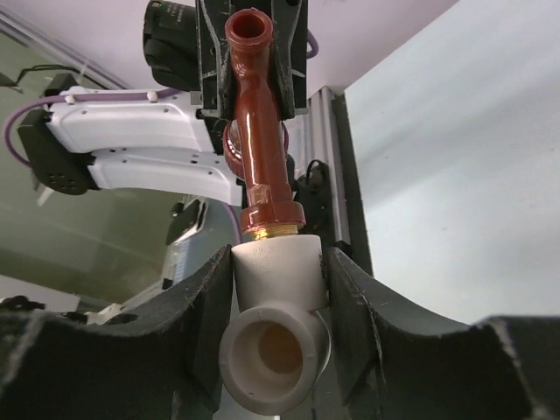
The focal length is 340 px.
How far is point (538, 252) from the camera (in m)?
0.303
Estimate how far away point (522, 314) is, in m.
0.291
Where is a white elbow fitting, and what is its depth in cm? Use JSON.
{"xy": [275, 347], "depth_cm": 11.5}
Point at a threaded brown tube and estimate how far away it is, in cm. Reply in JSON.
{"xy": [271, 209], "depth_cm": 13.2}
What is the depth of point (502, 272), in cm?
31.7
